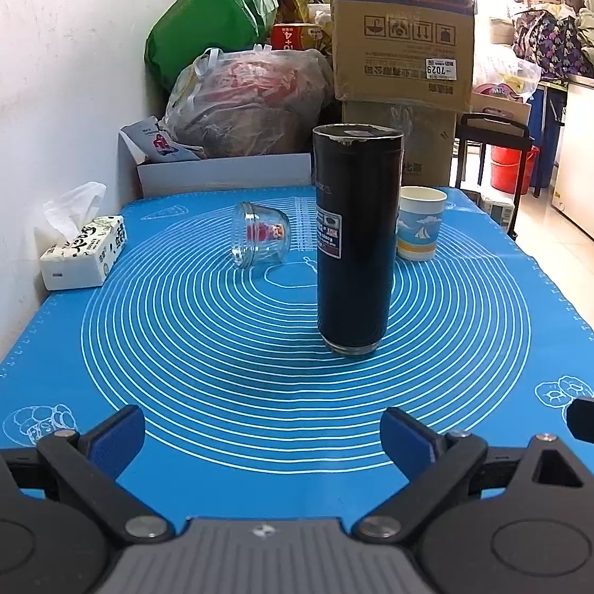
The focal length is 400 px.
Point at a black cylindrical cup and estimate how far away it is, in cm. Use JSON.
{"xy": [356, 159], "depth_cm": 25.5}
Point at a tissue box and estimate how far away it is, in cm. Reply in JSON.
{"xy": [81, 262], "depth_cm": 47.4}
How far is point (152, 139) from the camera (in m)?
0.712
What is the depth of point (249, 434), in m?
0.299
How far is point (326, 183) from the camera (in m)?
0.278
